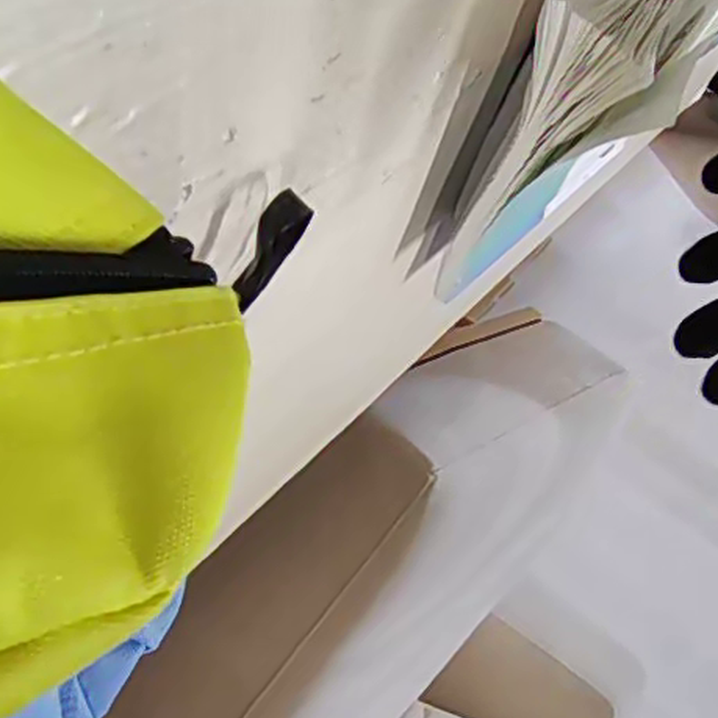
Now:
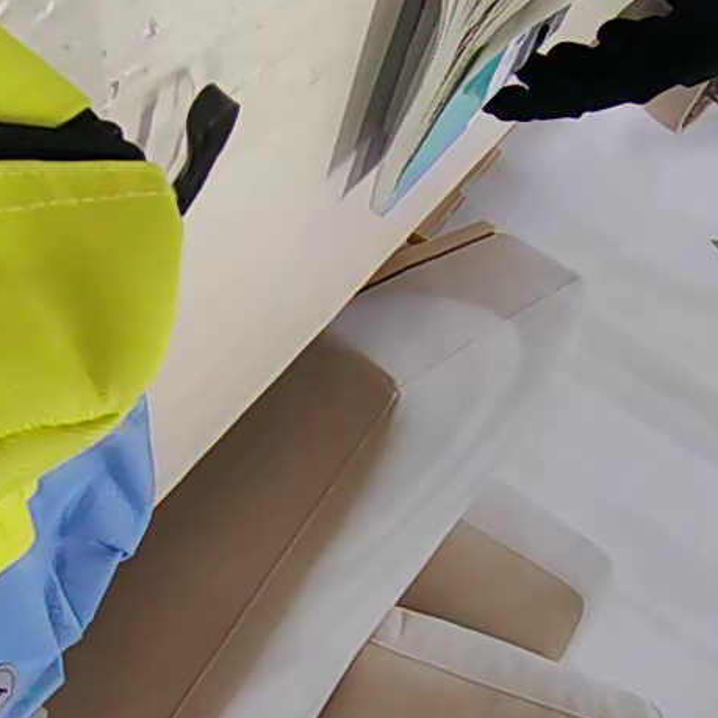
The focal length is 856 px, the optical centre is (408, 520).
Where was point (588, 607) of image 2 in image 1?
[618, 717]
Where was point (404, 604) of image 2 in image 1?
[427, 699]
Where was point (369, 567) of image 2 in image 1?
[394, 656]
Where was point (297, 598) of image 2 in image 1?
[317, 684]
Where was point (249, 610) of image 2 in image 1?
[266, 693]
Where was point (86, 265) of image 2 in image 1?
[146, 414]
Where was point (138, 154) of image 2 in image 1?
[209, 275]
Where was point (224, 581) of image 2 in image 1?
[243, 660]
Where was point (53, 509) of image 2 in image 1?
hidden
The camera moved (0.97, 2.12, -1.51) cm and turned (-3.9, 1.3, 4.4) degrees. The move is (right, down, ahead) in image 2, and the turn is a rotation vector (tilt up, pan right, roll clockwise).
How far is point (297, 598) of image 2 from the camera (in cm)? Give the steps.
In image 1: (317, 684)
Lens distortion: small
With the camera's turn undone = (317, 684) rotated by (3.9, -1.3, -4.4) degrees = (309, 632)
Shift in y = 632 - 598 = 34 px
Pixels from centre = 632 - 520 = 112 px
Depth = (focal length * move down - pixels from centre * move ahead) / shift = (856 * 2.12 - 112 * (-1.51)) / 34 = (1814.72 - (-169.12)) / 34 = 1983.84 / 34 = 58.3 cm
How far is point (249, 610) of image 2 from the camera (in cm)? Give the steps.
In image 1: (266, 693)
Lens distortion: small
With the camera's turn undone = (266, 693) rotated by (3.9, -1.3, -4.4) degrees = (259, 645)
Shift in y = 645 - 610 = 35 px
Pixels from centre = 645 - 520 = 125 px
Depth = (focal length * move down - pixels from centre * move ahead) / shift = (856 * 2.12 - 125 * (-1.51)) / 35 = (1814.72 - (-188.75)) / 35 = 2003.47 / 35 = 57.2 cm
